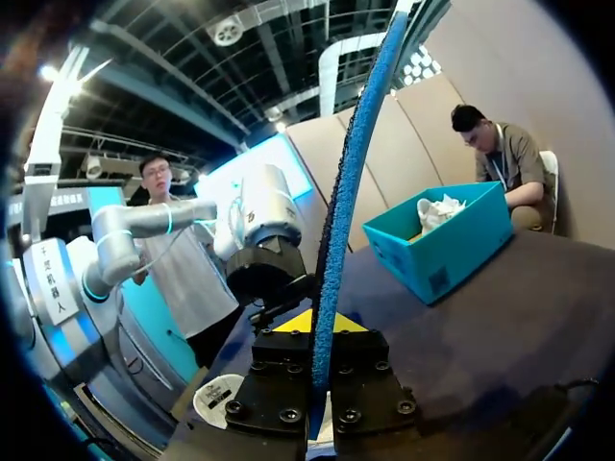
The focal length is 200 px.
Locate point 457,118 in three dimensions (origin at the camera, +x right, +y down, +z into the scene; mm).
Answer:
(720, -619, 750)

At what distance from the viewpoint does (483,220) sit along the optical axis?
32.1 cm

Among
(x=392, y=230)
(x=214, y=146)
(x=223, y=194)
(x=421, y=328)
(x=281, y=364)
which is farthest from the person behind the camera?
(x=214, y=146)

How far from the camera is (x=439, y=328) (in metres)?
0.276

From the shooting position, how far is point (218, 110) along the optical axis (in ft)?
13.397

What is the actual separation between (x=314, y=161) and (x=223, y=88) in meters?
3.840

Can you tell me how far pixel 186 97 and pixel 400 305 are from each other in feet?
17.441

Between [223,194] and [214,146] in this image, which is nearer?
[223,194]

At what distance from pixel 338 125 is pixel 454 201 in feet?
6.320

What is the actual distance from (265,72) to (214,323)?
5134 mm

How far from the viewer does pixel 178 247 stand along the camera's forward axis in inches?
31.99

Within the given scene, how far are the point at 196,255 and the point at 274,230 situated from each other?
2.720ft

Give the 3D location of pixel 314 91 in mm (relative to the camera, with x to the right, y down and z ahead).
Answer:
(-174, -3950, 4516)

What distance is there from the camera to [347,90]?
16.212 ft

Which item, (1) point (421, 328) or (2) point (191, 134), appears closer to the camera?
(1) point (421, 328)

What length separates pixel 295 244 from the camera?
0.313m

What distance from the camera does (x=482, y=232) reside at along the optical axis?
1.067ft

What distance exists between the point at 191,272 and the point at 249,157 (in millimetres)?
1281

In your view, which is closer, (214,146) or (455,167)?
(455,167)

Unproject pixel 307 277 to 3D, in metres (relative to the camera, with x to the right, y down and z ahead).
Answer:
(-0.017, 0.050, 0.241)

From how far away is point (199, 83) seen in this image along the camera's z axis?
282.3 cm

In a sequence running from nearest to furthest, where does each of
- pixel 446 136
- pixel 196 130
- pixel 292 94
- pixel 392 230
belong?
pixel 392 230
pixel 446 136
pixel 196 130
pixel 292 94

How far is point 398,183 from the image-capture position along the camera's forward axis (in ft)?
7.087
